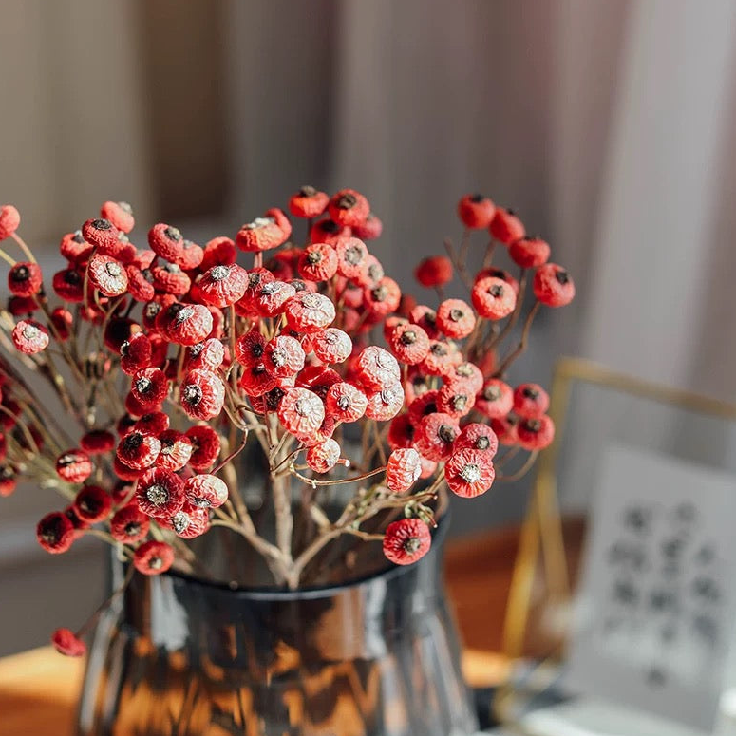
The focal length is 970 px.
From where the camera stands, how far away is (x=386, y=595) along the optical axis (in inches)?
17.4

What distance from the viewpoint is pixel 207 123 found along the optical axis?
1.23 meters

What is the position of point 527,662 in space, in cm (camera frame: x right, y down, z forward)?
(12, 21, 70)

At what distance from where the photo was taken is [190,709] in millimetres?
439

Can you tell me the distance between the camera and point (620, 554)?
0.66 meters

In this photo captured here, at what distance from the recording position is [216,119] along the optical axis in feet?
4.05

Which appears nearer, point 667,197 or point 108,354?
point 108,354

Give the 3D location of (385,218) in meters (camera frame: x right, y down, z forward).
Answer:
(0.02, -0.17, 1.11)

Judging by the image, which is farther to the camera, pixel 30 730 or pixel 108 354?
pixel 30 730

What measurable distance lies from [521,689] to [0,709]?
1.19 feet

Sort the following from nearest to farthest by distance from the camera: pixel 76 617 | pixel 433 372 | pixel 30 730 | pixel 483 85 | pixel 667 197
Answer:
pixel 433 372
pixel 30 730
pixel 667 197
pixel 483 85
pixel 76 617

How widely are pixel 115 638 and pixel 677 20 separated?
1.94 feet

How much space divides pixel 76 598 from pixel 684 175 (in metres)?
0.90

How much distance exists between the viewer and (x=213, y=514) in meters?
0.47

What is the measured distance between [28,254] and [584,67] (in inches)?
24.2

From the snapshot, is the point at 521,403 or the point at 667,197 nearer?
the point at 521,403

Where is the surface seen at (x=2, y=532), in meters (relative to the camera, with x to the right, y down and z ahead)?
(-0.43, 0.19, 1.13)

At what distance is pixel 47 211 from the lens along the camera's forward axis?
1162 mm

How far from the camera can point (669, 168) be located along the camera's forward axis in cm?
77

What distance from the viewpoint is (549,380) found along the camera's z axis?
1.05 m

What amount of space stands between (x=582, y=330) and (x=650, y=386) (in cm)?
29

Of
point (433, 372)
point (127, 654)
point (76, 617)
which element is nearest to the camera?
point (433, 372)

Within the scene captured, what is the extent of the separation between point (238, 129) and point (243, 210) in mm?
100
